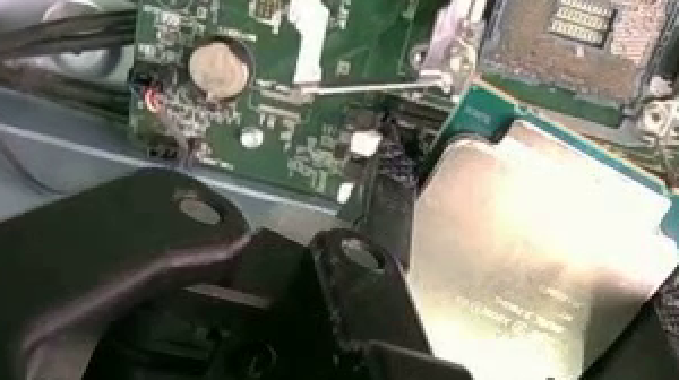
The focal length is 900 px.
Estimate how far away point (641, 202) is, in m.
0.14
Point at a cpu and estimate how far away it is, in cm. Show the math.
Location: (553, 268)
Edge pixels: (414, 201), (630, 320)
Size in pixels = √((630 - 414)² + (320 - 201)²) = 247 px
Physical size ≈ 4.1 cm
Distance = focal length · physical size / size in pixels = 900 · 4.1 / 247 = 14.9 cm
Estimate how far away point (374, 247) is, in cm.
11.8
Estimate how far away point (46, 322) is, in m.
0.08
